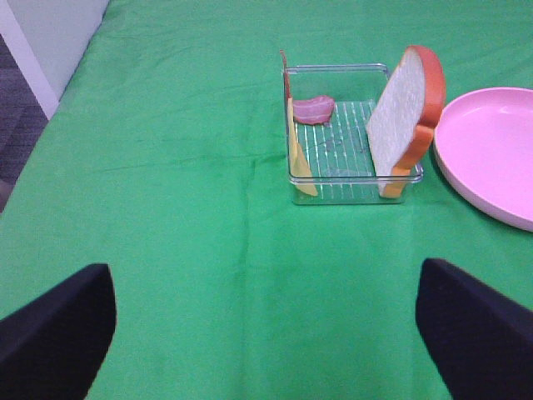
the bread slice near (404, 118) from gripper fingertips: 12.8 in.
